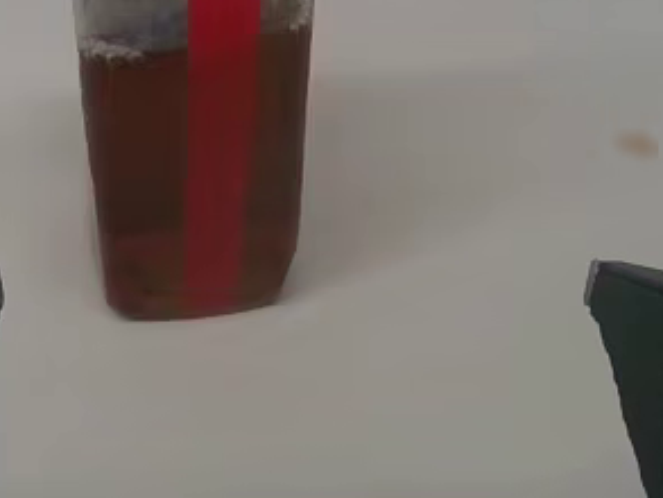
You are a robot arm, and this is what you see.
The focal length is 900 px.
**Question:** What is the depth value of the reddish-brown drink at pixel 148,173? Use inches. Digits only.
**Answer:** 6.6

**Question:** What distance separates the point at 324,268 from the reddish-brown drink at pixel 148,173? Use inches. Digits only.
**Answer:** 2.0

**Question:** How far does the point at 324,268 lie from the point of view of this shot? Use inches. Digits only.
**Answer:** 7.9

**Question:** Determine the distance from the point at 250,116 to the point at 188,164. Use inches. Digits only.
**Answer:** 0.6

